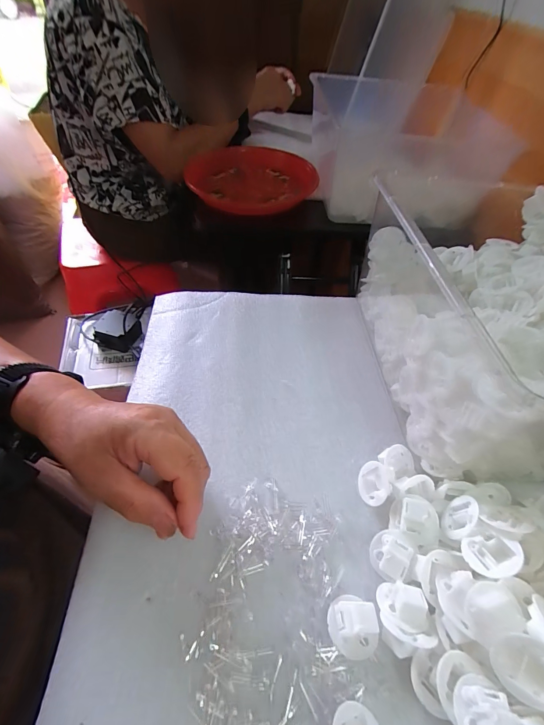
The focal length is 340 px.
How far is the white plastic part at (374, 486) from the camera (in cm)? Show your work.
Opposite edges: (374, 460), (374, 507)
Actual size ≈ 3.7 cm
Size in pixels = 507 − 460 = 47 px
Distance from the camera = focal length × actual size / size in pixels = 340 × 3.7 / 47 = 26.8 cm
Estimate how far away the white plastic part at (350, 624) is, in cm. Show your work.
Opposite edges: (353, 596), (353, 660)
Actual size ≈ 4.0 cm
Size in pixels = 660 − 596 = 64 px
Distance from the camera = focal length × actual size / size in pixels = 340 × 4.0 / 64 = 21.2 cm
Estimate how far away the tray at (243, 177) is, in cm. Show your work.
Opposite edges: (184, 179), (319, 179)
Actual size ≈ 25.8 cm
Size in pixels = 319 − 184 = 135 px
Distance from the camera = focal length × actual size / size in pixels = 340 × 25.8 / 135 = 65.0 cm
